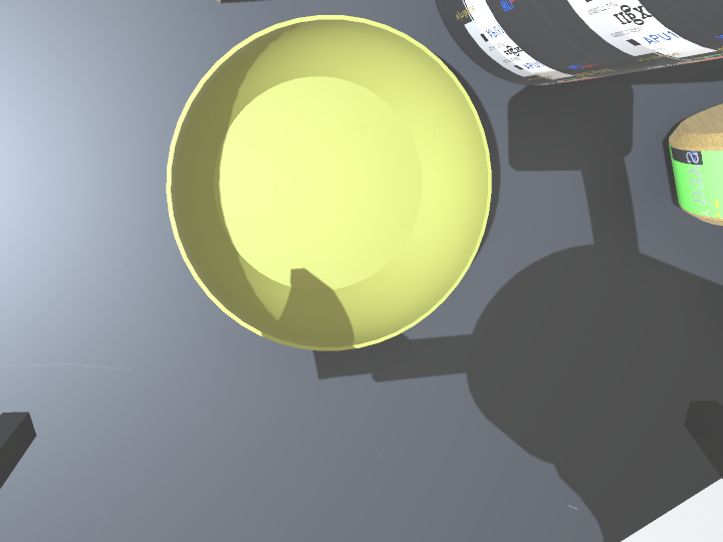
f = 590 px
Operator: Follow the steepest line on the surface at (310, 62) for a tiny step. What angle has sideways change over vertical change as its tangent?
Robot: Approximately 37°.
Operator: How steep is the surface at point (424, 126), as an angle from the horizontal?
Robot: Approximately 54°.
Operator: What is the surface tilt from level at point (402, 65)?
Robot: Approximately 64°.
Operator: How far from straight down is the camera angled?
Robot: Approximately 19°.
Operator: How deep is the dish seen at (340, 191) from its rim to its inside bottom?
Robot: Approximately 1.1 inches.
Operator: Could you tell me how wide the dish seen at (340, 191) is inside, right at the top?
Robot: Approximately 4.0 inches.
